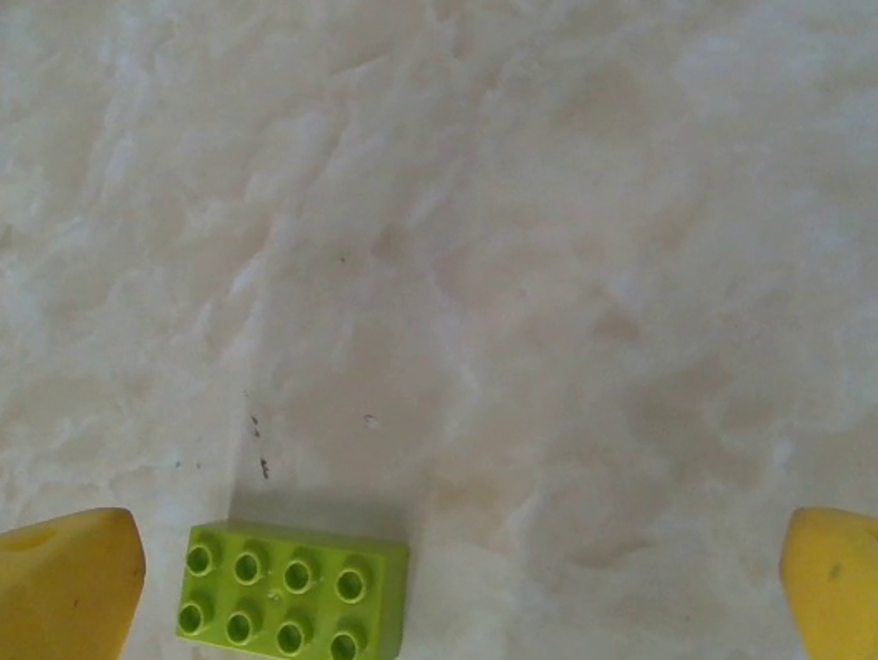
Query: Test item: indicate whether the lime green lego @ [313, 599] is located left or right of the gripper.
Result: Left
Query: Quick check: fingertips to the lime green lego @ [313, 599], along the approach axis, how far, in cm?
Result: About 5.7 cm
Query: Say whether I should move up or down, in my camera's view, to point at the lime green lego @ [313, 599].
Result: Down
